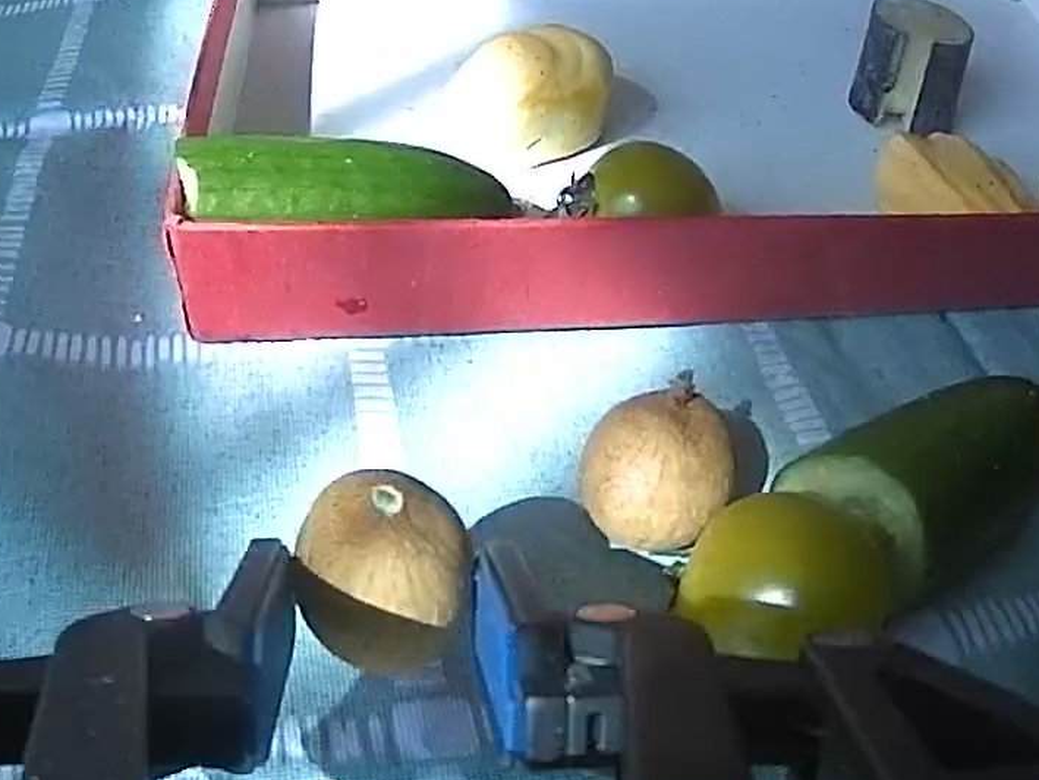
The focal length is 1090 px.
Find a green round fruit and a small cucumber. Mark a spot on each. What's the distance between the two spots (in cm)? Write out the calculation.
Green round fruit: pixel (786, 568), depth ≈ 15.9 cm
Small cucumber: pixel (232, 176), depth ≈ 23.5 cm
Gap in the image plane ≈ 11.8 cm
Depth gap = 23.5 - 15.9 = 7.6 cm
Total distance = √(gap in the image plane² + depth gap²) = √(11.8² + 7.6²) = 14.0 cm
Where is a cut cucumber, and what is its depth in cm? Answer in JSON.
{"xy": [940, 475], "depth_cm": 17.1}
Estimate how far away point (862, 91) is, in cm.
30.9
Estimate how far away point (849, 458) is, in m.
0.177
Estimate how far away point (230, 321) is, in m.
0.242
